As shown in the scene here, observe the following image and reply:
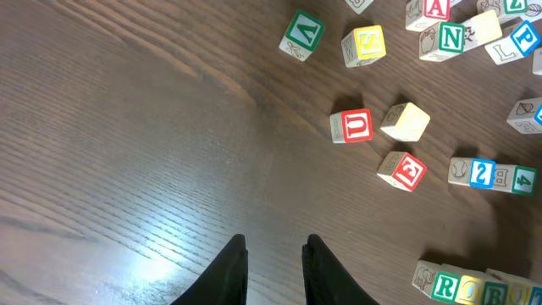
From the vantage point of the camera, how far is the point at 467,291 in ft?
0.948

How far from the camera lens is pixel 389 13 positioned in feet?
0.983

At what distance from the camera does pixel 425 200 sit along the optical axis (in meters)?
0.313

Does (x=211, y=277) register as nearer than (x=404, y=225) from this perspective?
Yes

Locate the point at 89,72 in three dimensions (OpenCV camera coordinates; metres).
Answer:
(-0.171, -0.075, 0.254)

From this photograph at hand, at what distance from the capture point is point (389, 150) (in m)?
0.303

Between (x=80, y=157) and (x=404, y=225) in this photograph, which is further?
(x=404, y=225)

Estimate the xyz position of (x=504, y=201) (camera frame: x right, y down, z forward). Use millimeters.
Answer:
(280, 58, 330)

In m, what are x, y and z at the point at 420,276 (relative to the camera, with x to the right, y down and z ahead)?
(0.165, 0.138, 0.305)

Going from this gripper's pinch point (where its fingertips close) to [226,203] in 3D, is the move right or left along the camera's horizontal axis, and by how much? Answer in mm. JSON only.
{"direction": "left", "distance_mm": 46}

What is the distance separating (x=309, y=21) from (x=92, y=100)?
0.215m

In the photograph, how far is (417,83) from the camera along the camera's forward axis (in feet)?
1.007

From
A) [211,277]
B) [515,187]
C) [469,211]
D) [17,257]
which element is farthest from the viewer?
[469,211]

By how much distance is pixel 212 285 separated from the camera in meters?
0.061

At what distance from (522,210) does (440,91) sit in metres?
0.182

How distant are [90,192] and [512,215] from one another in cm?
47.2

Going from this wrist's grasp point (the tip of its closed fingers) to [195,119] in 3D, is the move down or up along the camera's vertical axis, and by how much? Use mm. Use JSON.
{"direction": "up", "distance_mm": 66}

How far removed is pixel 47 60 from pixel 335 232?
1.067ft

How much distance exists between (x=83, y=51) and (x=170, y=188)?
0.494 ft

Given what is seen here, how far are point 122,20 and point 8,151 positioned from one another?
0.157 m

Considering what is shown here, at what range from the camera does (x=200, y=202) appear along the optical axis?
273 millimetres

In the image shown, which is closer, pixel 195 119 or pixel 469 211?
pixel 195 119

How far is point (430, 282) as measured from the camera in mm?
289

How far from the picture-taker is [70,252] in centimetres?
25.5

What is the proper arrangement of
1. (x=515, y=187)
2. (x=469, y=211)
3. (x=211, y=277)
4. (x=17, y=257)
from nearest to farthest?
(x=211, y=277) → (x=17, y=257) → (x=515, y=187) → (x=469, y=211)

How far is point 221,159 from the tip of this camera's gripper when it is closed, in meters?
0.189

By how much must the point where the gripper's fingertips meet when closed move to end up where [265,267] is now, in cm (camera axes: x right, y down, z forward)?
(-0.7, 8.5, 19.0)
